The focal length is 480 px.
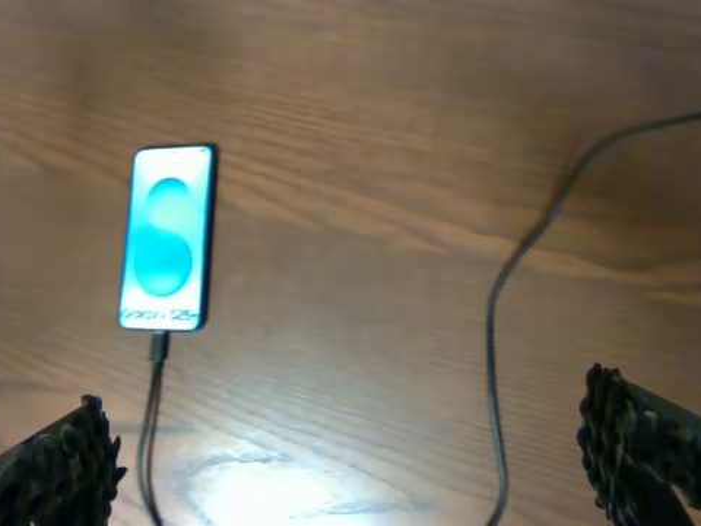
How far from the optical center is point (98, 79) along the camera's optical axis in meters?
0.431

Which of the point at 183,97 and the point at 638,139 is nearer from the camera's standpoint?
the point at 638,139

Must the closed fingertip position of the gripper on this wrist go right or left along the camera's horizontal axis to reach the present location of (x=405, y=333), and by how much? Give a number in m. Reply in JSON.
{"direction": "right", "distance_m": 0.045}

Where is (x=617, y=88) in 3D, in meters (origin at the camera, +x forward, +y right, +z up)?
(0.370, 0.205, 0.135)

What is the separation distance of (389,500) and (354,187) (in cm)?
23.9

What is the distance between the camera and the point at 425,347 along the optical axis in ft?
1.179

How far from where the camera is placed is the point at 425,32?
397mm

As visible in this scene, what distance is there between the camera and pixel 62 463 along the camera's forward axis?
0.257 feet

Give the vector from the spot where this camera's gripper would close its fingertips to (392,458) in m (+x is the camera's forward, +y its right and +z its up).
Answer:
(0.256, 0.034, -0.109)

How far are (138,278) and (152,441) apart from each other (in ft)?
0.438

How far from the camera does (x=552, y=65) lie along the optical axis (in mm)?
379

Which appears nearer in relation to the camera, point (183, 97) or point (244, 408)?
point (244, 408)

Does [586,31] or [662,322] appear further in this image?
[586,31]

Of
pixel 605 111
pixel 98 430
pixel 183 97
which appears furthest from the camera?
pixel 183 97

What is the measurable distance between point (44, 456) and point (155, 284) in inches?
13.05

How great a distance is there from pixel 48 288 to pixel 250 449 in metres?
0.229

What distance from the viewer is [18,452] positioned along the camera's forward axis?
0.233 ft

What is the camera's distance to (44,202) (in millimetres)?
420

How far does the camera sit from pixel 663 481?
2.71 inches

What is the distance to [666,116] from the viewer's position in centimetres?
36.2

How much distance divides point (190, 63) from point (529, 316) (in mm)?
359

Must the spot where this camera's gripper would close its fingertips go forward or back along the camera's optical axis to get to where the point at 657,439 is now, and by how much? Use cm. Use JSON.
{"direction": "back", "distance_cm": 2.1}

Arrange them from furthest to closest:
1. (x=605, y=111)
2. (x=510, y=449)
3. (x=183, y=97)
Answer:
(x=183, y=97) > (x=605, y=111) > (x=510, y=449)

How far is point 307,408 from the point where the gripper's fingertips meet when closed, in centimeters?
28.1

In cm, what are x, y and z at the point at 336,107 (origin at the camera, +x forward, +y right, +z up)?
(39.7, -1.2, 13.1)

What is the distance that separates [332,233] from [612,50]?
0.858 feet

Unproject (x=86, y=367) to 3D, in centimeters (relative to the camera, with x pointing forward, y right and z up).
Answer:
(39.1, -22.4, -8.9)
